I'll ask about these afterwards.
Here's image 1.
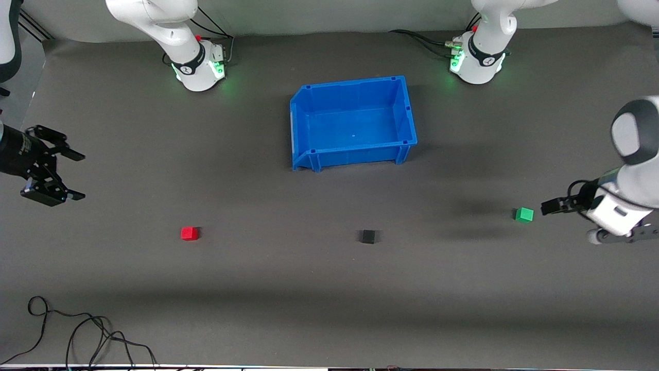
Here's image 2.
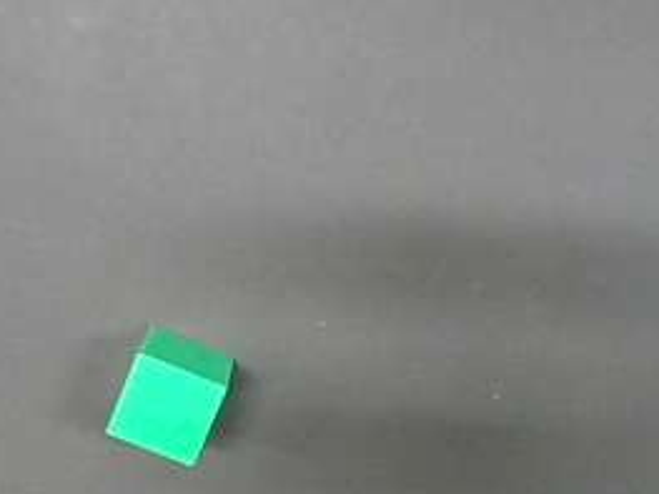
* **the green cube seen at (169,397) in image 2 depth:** 357 mm
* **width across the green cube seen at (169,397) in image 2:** 37 mm
